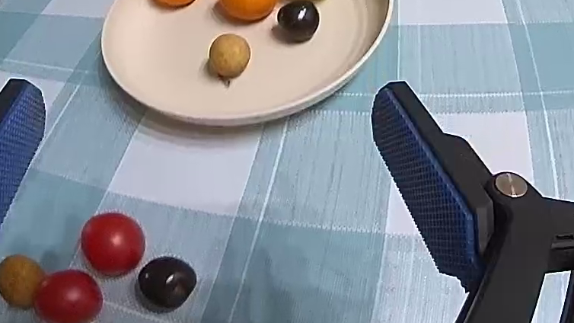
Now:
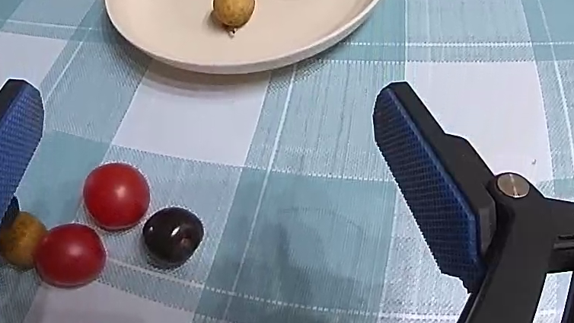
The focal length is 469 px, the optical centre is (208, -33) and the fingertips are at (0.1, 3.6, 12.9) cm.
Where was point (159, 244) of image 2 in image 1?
[154, 290]
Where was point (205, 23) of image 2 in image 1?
[200, 73]
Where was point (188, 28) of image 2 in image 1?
[183, 77]
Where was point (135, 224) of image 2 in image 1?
[130, 270]
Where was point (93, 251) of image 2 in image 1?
[90, 295]
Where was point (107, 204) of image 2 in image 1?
[104, 251]
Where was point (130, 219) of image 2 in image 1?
[126, 265]
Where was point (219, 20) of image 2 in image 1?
[215, 70]
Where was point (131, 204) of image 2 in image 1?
[126, 251]
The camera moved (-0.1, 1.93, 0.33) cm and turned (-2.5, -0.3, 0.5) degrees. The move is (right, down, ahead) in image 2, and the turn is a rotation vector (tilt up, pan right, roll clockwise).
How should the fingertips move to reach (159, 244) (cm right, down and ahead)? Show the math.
Match in image 1: (154, 290)
Lens distortion: too large to triangulate
Depth by eye ≈ 17.9 cm
Right of the camera ≈ -2.2 cm
Down from the camera ≈ 12.1 cm
Offset = (right, down, depth) − fingertips = (-2.2, 12.1, 17.9) − (0.1, 3.6, 12.9) = (-2.3, 8.5, 5.0) cm
Is that point where the fingertips would close? no
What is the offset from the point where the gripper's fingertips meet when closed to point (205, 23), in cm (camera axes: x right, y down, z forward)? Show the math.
Match in image 1: (200, 73)
Lens distortion: small
Without the rotation = (200, 73) rotated by (2.5, 0.3, -0.5) degrees = (203, 52)
Parallax in y = 52 − 23 = 29 px
Pixels from centre = 52 − (-33) = 85 px
Depth = (focal length × move down − pixels from centre × move ahead) ÷ parallax = (469 × 1.93 − 85 × 0.33) ÷ 29 = (905.17 − 28.05) ÷ 29 = 877.12 ÷ 29 = 30.2 cm
Right of the camera = (x − centre x) × depth ÷ focal length = (205 − 208) × 30.2 ÷ 469 = -0.2 cm
Down from the camera = (y − centre y) × depth ÷ focal length = (23 − (-33)) × 30.2 ÷ 469 = 3.6 cm
Offset = (right, down, depth) − fingertips = (-0.2, 3.6, 30.2) − (0.1, 3.6, 12.9) = (-0.3, 0.0, 17.3) cm
Is that point where the fingertips would close? no
